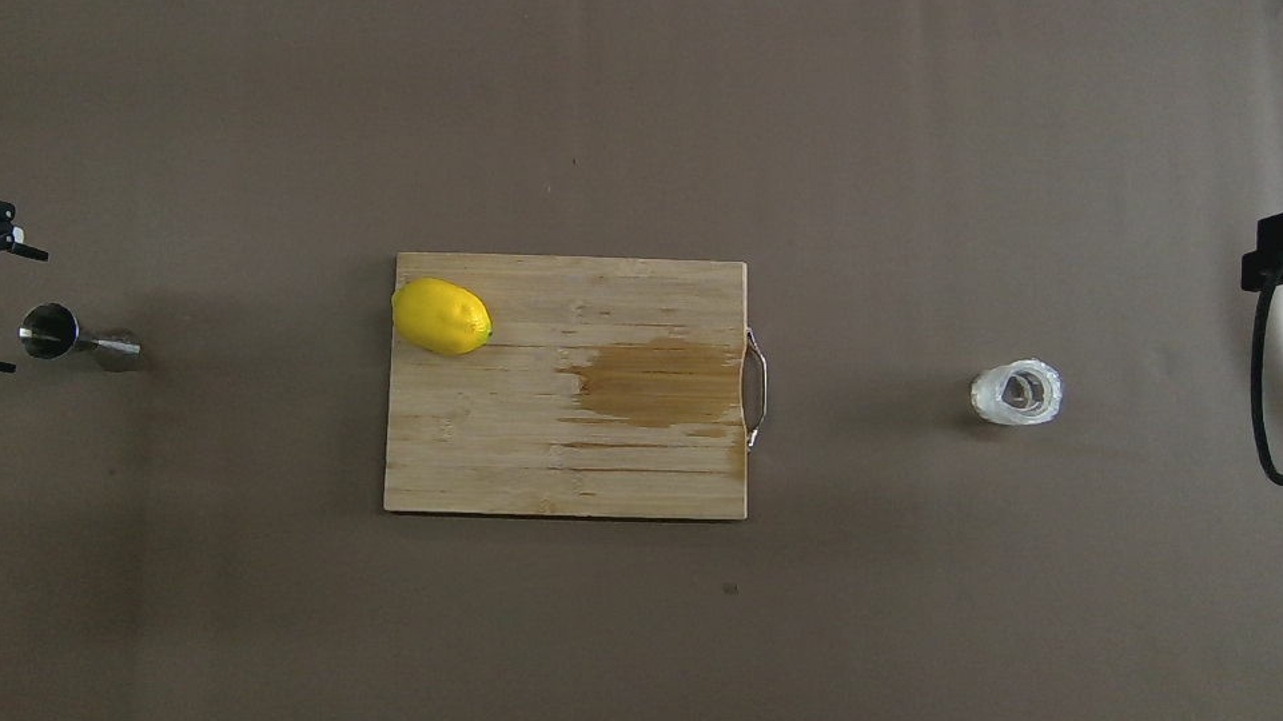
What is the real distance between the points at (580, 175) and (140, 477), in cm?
50.3
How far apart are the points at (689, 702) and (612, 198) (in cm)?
47.9
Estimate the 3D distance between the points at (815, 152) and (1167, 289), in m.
0.36
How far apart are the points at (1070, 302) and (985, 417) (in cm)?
14.5
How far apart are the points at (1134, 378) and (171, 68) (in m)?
0.99
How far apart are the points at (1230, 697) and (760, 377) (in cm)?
51.9
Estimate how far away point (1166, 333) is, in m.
0.89
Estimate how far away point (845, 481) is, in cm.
86.1
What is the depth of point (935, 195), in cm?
89.9
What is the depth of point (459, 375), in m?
0.86
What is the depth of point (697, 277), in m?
0.87
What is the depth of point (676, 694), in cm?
83.4
